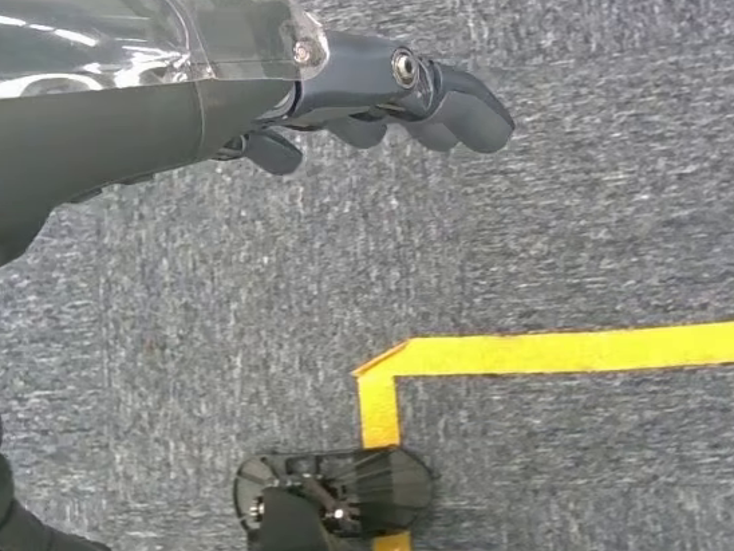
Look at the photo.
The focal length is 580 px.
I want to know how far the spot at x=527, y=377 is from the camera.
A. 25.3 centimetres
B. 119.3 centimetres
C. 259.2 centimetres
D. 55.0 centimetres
D.

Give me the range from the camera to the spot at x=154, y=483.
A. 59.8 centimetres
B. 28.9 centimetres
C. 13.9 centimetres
A.

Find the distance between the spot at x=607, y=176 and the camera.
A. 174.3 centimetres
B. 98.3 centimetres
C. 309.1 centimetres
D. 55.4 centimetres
D.

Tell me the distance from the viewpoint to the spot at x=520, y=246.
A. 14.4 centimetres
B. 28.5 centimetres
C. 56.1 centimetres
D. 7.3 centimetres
C.

